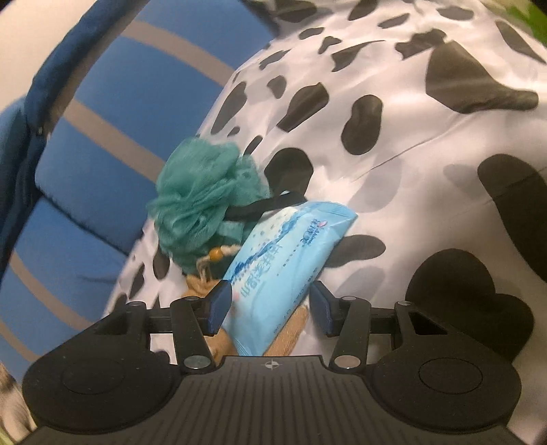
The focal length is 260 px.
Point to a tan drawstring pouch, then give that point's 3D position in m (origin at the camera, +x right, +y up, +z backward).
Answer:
[287, 333], at (0.010, -0.066, -0.151)

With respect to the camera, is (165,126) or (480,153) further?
(165,126)

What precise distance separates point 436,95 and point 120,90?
49.9 cm

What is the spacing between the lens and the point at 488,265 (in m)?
0.086

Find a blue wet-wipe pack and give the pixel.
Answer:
[283, 270]

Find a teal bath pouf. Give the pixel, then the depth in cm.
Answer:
[205,202], 19.3 cm

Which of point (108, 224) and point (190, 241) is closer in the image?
point (190, 241)

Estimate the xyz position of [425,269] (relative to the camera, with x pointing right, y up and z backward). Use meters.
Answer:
(0.078, -0.020, -0.110)

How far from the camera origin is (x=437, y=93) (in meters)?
0.131

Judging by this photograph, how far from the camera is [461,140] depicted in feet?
0.381

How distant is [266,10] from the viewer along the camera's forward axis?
0.384m

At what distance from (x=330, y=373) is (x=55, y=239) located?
0.601m

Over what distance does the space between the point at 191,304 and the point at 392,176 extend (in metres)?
0.140

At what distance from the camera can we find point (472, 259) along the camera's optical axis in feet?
0.305

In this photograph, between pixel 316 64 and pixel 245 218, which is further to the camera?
pixel 316 64

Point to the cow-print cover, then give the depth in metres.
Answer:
(410, 143), 0.144 metres

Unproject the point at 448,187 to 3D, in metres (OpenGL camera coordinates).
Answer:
(0.100, 0.023, -0.117)

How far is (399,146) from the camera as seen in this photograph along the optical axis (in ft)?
0.492

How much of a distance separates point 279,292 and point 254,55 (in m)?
0.472

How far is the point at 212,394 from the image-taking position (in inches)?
1.97

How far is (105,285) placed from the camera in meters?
0.444
